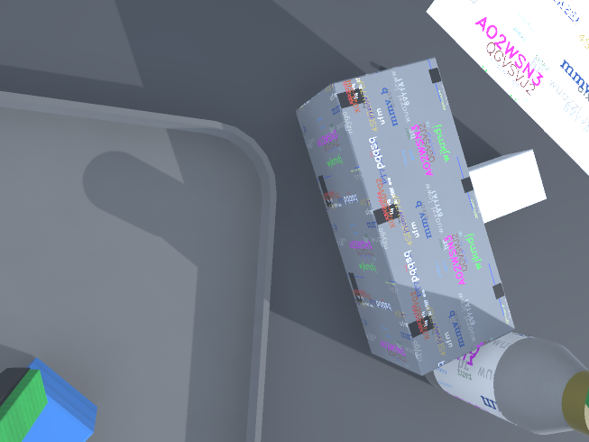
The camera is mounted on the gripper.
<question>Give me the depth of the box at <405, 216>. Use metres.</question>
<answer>0.279 metres</answer>
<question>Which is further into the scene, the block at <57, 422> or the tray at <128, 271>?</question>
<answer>The tray</answer>
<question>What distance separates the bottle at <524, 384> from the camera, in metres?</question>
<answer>0.262 metres</answer>
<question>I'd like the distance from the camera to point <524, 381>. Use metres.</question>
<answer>0.262 metres</answer>
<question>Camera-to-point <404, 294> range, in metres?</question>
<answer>0.277 metres</answer>
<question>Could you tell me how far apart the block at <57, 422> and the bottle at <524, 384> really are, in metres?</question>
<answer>0.226 metres</answer>
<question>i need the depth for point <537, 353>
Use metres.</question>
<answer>0.268 metres</answer>
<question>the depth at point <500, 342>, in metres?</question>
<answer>0.291 metres</answer>
